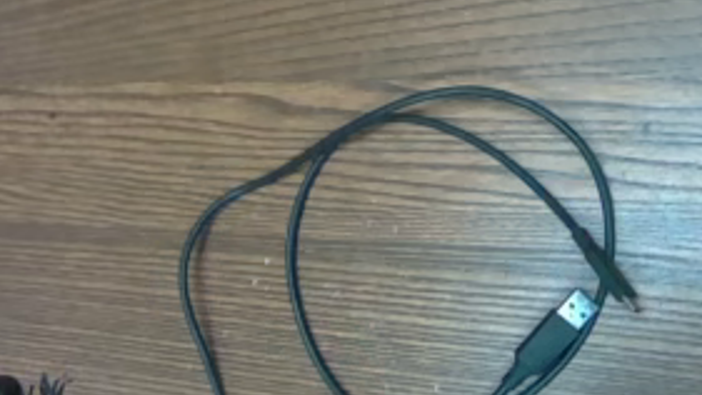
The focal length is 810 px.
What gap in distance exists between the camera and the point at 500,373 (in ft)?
1.113

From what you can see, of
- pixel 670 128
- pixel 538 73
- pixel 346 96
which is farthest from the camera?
pixel 346 96

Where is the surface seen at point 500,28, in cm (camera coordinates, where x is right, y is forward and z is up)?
(6.7, 35.3, 7.5)

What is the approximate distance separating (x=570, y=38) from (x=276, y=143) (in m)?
0.147

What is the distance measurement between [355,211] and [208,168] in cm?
8.1

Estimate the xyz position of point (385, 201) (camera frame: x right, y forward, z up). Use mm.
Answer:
(17, 367, -1)

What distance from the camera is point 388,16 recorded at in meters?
0.376

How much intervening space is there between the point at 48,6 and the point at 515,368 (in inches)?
12.47

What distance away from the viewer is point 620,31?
0.331m

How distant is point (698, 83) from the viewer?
1.037ft

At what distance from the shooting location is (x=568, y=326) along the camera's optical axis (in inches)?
12.82

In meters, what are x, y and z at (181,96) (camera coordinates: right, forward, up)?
(-0.084, 0.418, 0.051)

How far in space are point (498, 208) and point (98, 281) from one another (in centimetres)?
20.6

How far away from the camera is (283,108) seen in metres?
0.393

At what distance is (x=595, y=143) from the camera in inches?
13.04

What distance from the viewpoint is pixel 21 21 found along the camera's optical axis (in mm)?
466

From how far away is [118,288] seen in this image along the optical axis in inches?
16.54

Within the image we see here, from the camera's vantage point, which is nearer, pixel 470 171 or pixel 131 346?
pixel 470 171

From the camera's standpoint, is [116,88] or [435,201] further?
[116,88]

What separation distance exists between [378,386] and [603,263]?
0.364 ft

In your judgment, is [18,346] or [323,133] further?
[18,346]

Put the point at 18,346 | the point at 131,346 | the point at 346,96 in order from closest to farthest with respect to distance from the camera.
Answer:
the point at 346,96
the point at 131,346
the point at 18,346

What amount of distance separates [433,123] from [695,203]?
11.7cm
